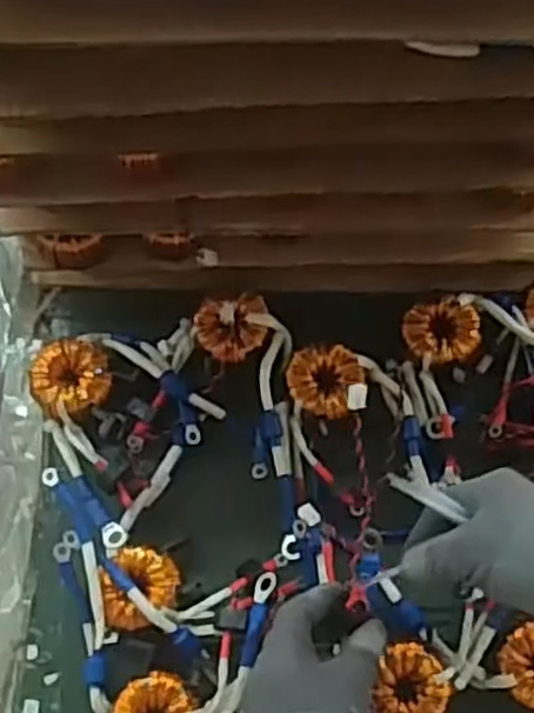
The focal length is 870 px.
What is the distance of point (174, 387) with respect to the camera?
2.114ft

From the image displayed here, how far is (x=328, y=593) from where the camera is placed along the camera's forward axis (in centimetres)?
53.1

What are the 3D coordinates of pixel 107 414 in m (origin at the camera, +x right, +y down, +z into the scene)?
(-0.117, 0.045, 0.653)

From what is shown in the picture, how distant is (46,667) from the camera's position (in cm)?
61.1

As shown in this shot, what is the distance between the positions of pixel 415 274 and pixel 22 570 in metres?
0.37

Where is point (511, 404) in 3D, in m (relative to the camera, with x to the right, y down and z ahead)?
(0.181, 0.036, 0.635)

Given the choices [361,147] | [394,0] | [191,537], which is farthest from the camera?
[191,537]

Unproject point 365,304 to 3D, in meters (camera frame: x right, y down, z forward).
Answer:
(0.082, -0.041, 0.723)

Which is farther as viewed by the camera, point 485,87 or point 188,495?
point 188,495

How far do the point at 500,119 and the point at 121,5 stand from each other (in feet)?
0.71

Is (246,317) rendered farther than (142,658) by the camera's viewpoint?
Yes

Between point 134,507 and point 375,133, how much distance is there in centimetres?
30.1

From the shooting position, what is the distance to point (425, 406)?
0.65 meters

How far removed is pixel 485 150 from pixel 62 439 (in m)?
0.35

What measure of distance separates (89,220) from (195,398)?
142mm

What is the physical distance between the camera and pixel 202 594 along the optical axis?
23.52 inches

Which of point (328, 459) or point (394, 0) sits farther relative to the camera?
point (328, 459)

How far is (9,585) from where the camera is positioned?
24.67 inches

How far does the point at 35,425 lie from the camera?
0.67 m

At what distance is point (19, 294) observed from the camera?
0.71 metres

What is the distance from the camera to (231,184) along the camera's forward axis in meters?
0.57

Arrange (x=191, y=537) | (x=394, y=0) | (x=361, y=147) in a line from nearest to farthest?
(x=394, y=0) < (x=361, y=147) < (x=191, y=537)
